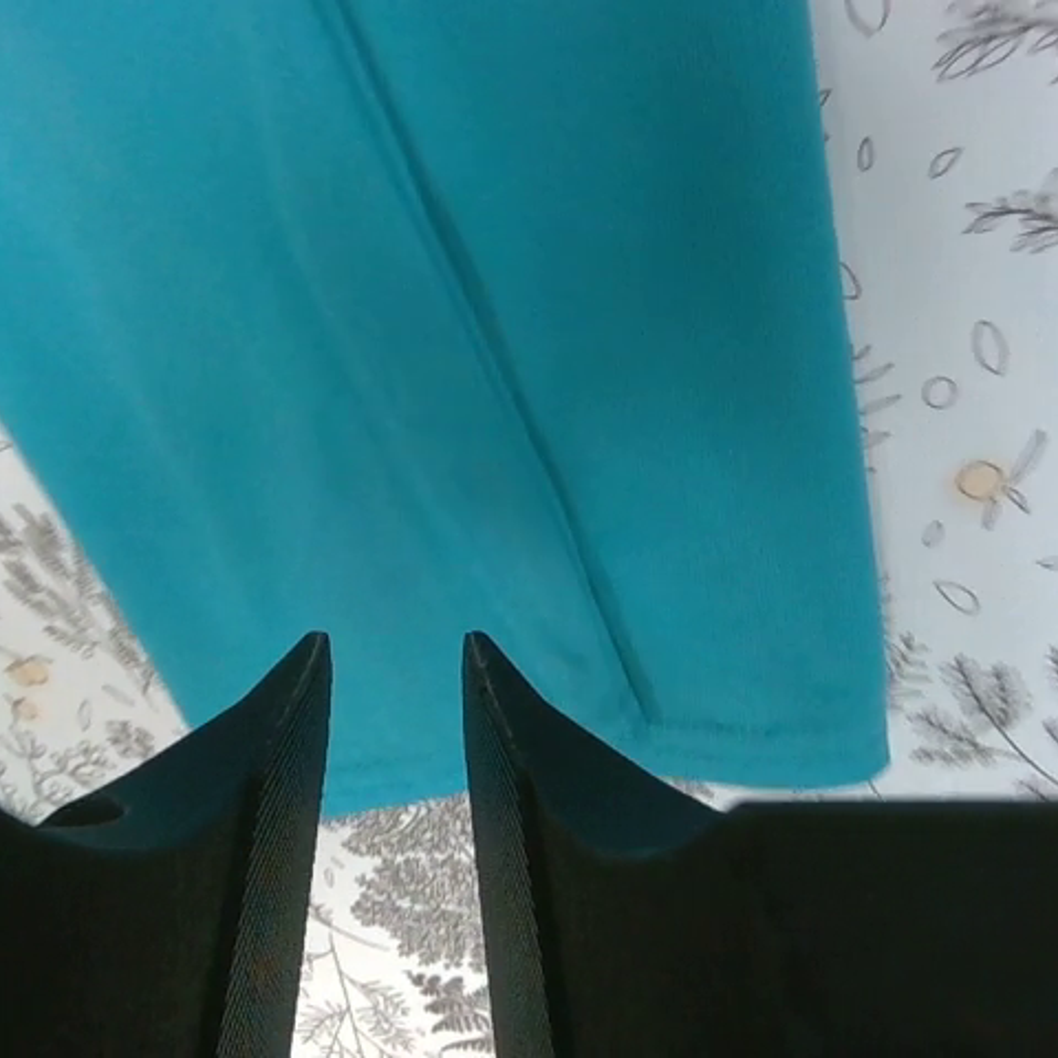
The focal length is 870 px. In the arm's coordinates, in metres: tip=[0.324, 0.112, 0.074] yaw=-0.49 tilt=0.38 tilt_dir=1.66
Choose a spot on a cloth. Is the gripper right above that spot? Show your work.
Cloth: pixel (397, 329)
Going straight down, the gripper lands at: (456, 480)
Error right in the image ~ -0.013 m
Error up in the image ~ 0.036 m
Image right, in the arm's axes = (cos(yaw), sin(yaw)) = (cos(-0.49), sin(-0.49)) = (0.882, -0.471)
Image up, in the arm's axes = (-sin(yaw), cos(yaw)) = (0.471, 0.882)
Move = error right * image right + error up * image up = -0.013 * (0.882, -0.471) + 0.036 * (0.471, 0.882) = (0.005, 0.038) m
Goal = tip + move = (0.324, 0.112) + (0.005, 0.038) = (0.329, 0.150) m
Length of the move = sqrt(0.005**2 + 0.038**2) = 0.038 m
Lined up (within 0.02 m)? 0.038 >= 0.02, so no
